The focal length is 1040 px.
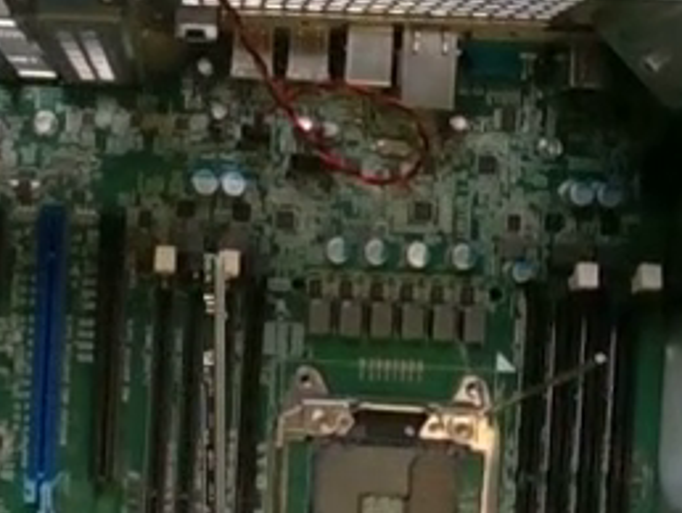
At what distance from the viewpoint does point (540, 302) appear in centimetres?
36.8

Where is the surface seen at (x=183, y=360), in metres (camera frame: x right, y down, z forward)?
(-0.053, 0.035, 0.350)

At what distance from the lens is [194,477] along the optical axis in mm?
351

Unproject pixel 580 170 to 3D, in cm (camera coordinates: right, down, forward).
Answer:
(7.9, -2.9, 37.1)

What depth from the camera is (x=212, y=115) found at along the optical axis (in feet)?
1.119

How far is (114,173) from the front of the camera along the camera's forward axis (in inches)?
13.68

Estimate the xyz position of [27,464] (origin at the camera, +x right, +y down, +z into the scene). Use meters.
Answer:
(-0.104, 0.069, 0.335)

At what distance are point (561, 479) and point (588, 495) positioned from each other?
10 millimetres

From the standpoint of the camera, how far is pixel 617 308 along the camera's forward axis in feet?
1.210

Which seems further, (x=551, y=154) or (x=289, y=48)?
(x=551, y=154)

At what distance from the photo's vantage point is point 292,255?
35.7cm

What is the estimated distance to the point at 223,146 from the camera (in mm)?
353

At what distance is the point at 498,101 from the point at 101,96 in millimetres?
134

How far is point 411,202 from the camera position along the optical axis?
1.190 feet

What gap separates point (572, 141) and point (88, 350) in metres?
0.178

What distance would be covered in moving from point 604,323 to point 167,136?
0.159 m

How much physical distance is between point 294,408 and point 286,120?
0.097m

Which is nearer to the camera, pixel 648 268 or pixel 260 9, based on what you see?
pixel 260 9

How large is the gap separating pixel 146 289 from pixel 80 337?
28 millimetres

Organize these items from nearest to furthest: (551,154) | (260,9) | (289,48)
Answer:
(260,9) < (289,48) < (551,154)

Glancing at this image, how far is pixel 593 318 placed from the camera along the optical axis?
0.369m

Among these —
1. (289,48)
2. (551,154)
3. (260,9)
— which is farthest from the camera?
(551,154)
